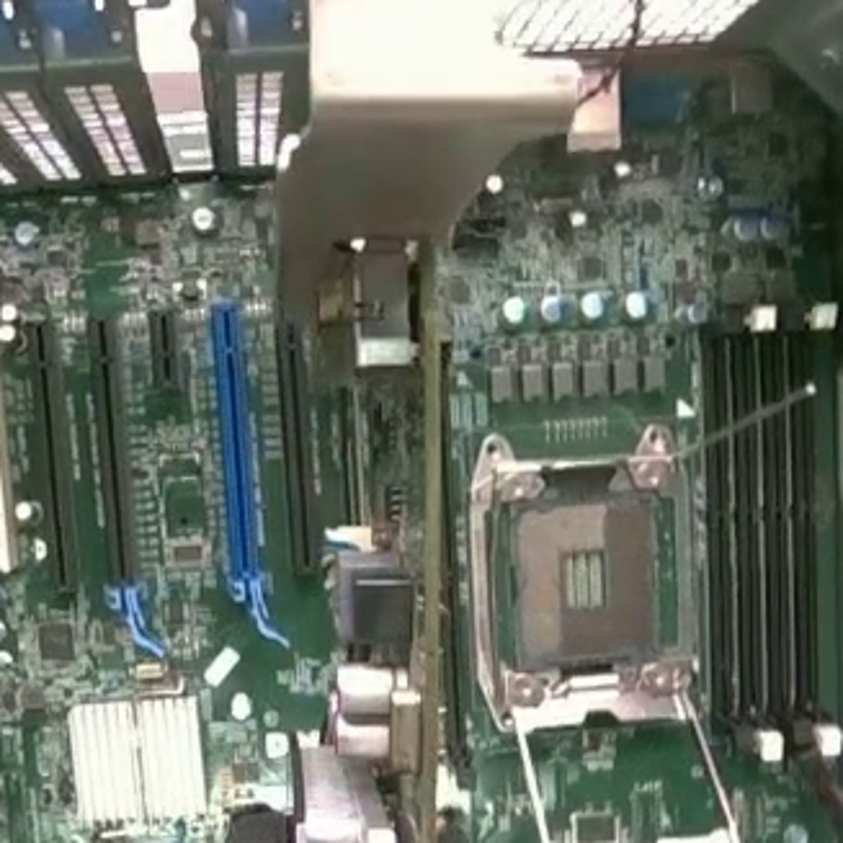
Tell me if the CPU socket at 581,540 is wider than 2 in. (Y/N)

Y

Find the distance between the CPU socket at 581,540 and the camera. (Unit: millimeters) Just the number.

348

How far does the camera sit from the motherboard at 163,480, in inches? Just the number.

13.5

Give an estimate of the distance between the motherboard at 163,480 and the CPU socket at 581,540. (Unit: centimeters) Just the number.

14.4

